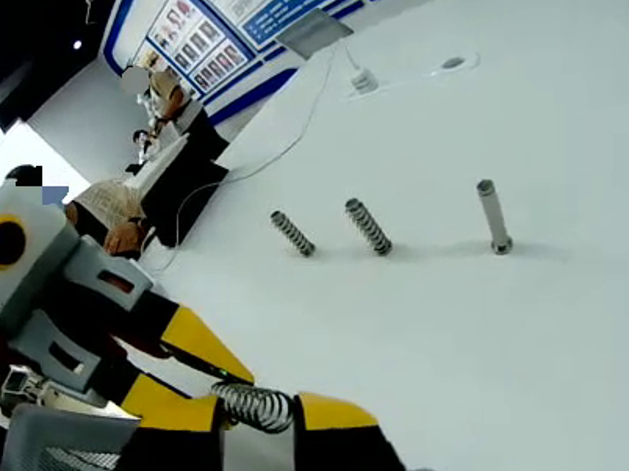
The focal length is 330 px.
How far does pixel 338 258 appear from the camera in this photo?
1.025 ft

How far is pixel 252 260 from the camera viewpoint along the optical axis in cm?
40.7

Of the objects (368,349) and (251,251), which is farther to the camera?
(251,251)

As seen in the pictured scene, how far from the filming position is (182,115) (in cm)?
232.1

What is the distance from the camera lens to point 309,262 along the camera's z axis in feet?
1.10

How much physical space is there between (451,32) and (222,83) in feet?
10.41

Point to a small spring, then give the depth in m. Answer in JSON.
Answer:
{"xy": [251, 402], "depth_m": 0.110}

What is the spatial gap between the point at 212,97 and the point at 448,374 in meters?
3.88

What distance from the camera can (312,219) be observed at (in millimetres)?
387

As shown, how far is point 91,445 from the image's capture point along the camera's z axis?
207 mm

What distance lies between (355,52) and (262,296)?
761 millimetres

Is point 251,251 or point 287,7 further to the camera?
point 287,7

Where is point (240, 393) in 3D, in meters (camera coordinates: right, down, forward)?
(-0.028, 0.063, 0.118)

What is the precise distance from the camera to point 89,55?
11.232 feet

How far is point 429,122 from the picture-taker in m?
0.37

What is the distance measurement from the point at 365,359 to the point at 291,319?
0.302 ft

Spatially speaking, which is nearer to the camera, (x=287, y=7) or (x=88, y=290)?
(x=88, y=290)

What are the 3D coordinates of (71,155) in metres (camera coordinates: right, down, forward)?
(-3.175, -1.105, 3.405)
